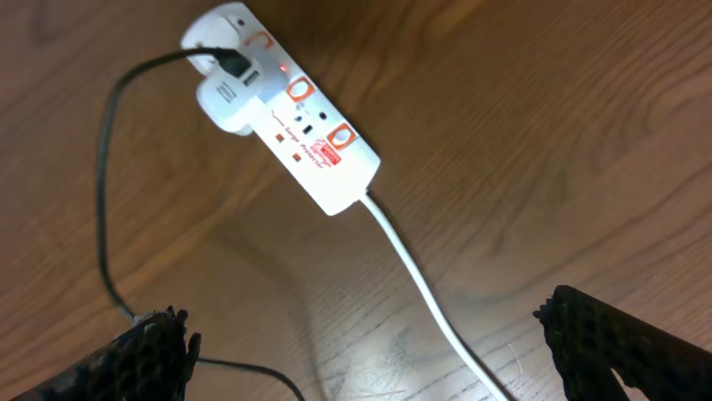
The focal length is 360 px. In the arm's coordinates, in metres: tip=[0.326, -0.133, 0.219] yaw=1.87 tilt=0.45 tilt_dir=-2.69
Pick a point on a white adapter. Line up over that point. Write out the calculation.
White adapter: at (270, 100)
Spot straight below the gripper: (373, 243)
Gap right in the picture ~ -0.080 m
Gap up in the picture ~ 0.117 m
Picture right, in the arm's axes = (cos(yaw), sin(yaw)) = (cos(1.87), sin(1.87)) = (-0.295, 0.956)
Picture up, in the arm's axes = (-sin(yaw), cos(yaw)) = (-0.956, -0.295)
Move = gap right * picture right + gap up * picture up = -0.080 * (-0.295, 0.956) + 0.117 * (-0.956, -0.295) = (-0.088, -0.111) m
Target = tip + move = (0.326, -0.133) + (-0.088, -0.111) = (0.238, -0.244) m
Length of the move = sqrt((-0.088)**2 + (-0.111)**2) = 0.142 m
Lined up before the move (within 0.02 m)? 0.142 >= 0.02, so no
